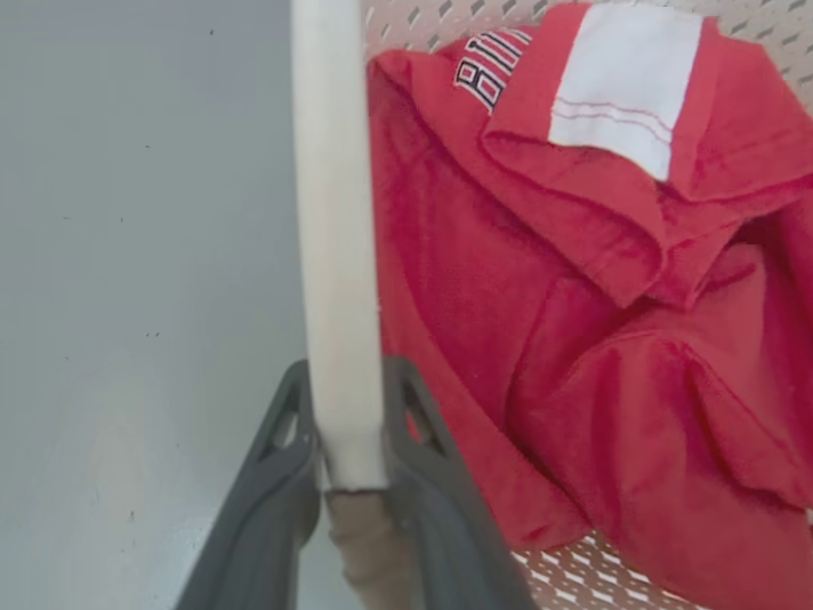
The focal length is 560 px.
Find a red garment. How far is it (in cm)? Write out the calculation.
Pixel: (629, 323)
Edges: (595, 6), (652, 578)
Apparent size = sqrt((652 - 595)^2 + (578 - 6)^2) = 575 px
Physical size: about 17.8 cm
Distance from the camera = focal length * physical size / apparent size = 560 * 17.8 / 575 = 17.3 cm
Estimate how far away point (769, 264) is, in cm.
19.0
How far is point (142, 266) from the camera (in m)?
0.212
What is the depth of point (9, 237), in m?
0.206
